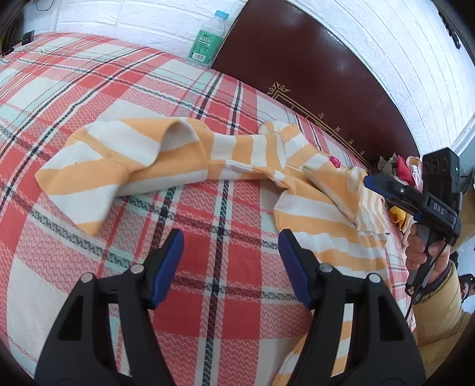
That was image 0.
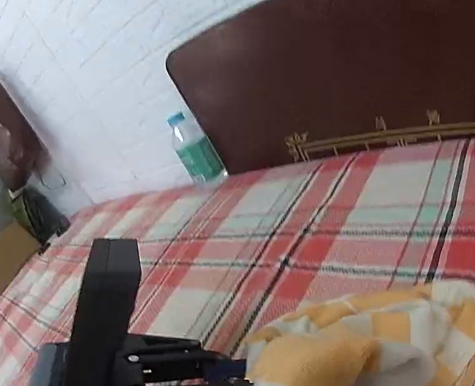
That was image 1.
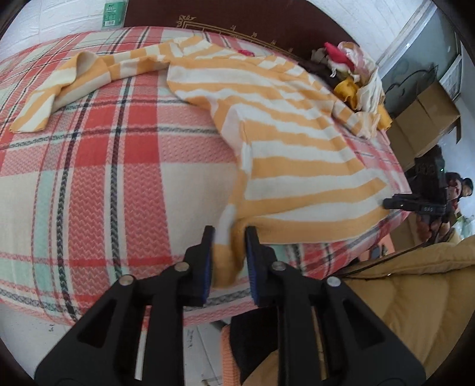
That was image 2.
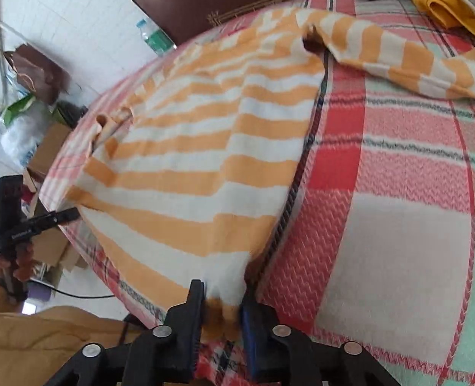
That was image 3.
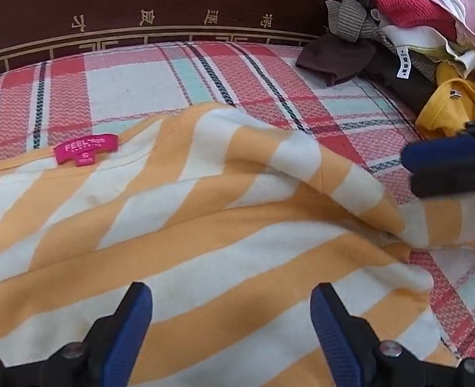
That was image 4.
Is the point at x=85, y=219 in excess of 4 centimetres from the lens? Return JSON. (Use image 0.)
{"answer": true}
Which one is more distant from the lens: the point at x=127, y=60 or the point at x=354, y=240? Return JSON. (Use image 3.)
{"answer": "point at x=127, y=60"}
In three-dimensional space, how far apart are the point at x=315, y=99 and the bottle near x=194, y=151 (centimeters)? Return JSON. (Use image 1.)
{"answer_cm": 25.8}
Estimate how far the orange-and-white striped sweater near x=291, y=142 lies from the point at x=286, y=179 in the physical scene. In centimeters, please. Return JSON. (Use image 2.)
{"answer_cm": 6.2}
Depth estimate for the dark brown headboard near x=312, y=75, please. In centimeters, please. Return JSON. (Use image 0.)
{"answer_cm": 36.3}
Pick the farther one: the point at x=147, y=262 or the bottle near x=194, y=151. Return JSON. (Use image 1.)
{"answer": "bottle near x=194, y=151"}
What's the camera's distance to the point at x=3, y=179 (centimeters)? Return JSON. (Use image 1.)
{"answer_cm": 119.7}
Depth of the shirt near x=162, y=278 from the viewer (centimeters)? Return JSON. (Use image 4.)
{"answer_cm": 14.3}
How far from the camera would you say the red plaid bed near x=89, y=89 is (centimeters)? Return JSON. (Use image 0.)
{"answer_cm": 16.5}
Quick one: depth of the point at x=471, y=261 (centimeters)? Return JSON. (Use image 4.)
{"answer_cm": 20.3}
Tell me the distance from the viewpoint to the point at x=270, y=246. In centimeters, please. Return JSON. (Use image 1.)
{"answer_cm": 42.9}
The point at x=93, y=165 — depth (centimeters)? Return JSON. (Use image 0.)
{"answer_cm": 10.5}
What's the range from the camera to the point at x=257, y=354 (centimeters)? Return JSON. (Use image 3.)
{"answer_cm": 6.5}
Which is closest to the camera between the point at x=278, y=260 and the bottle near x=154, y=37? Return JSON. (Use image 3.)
{"answer": "point at x=278, y=260"}
